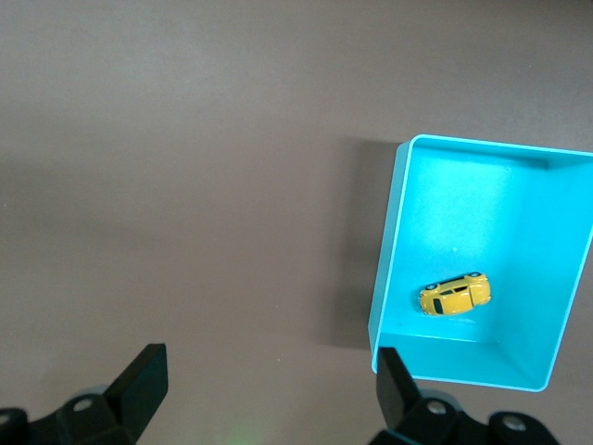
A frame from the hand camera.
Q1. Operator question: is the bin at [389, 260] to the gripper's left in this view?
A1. no

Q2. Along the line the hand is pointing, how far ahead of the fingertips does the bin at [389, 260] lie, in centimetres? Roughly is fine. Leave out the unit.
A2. 28

